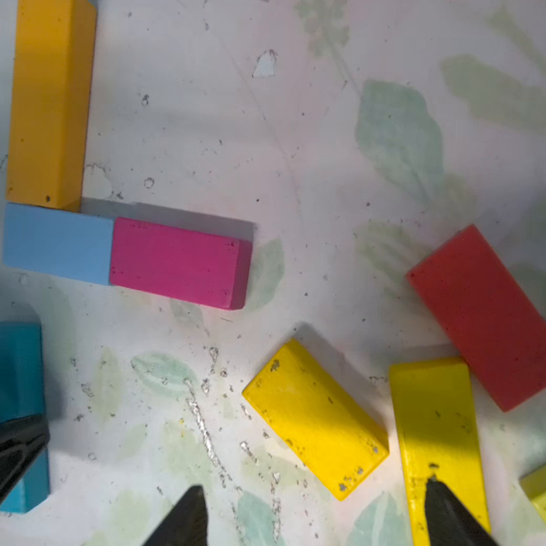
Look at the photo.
- how much do we shift the wrist sideways to center the fingers on the long yellow block seen at (x=433, y=422)
- right by 4.9 centimetres
- Project the fingertip-to-long yellow block seen at (x=433, y=422) vector onto the approach axis: how long is it?
- 3.9 centimetres
